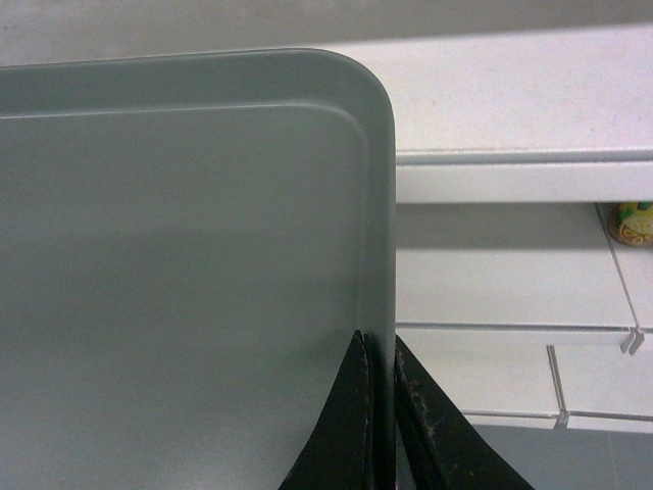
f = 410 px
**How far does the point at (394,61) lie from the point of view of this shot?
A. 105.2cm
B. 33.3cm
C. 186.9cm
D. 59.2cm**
B. 33.3cm

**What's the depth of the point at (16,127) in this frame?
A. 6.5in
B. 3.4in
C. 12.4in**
A. 6.5in

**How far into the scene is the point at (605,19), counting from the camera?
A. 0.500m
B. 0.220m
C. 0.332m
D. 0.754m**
C. 0.332m

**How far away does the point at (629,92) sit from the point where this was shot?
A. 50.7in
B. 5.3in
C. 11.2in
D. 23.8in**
C. 11.2in

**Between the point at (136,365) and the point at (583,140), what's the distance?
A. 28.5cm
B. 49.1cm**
A. 28.5cm

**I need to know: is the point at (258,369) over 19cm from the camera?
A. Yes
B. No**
B. No

